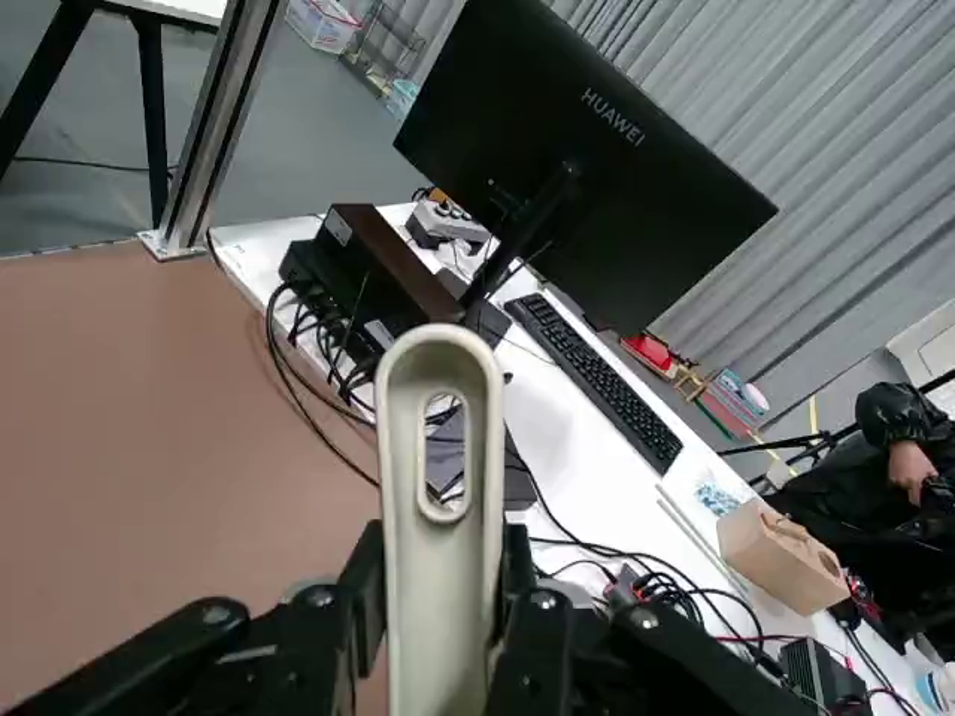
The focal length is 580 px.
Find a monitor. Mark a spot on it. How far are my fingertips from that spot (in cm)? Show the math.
Where the fingertips would meet: at (449, 554), depth ≈ 15.6 cm
Monitor: at (591, 187), depth ≈ 87.1 cm
Forward = object depth - fingertip depth = 87.1 - 15.6 = 71.5 cm
Right of the fingertips ≈ 17.6 cm
Down from the fingertips ≈ -32.1 cm
Total distance = √(forward² + right² + down²) = √(71.5² + 17.6² + (-32.1)²) = 80.3 cm
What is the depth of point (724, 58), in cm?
300.1
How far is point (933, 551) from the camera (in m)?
1.20
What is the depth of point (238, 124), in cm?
65.9
